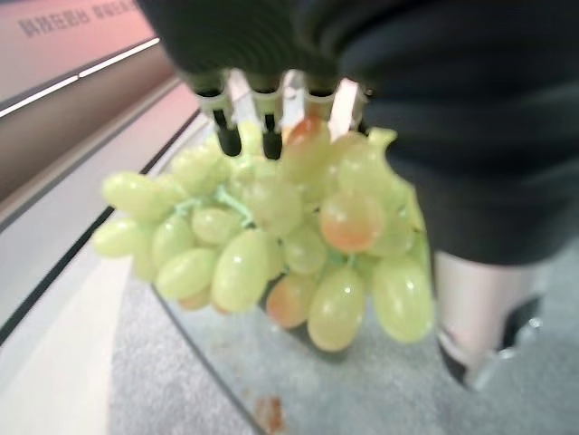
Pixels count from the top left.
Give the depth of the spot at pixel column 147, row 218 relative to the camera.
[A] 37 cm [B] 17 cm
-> [B]
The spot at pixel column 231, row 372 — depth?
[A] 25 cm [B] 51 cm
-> [B]
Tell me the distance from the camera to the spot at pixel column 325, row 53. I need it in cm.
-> 6 cm
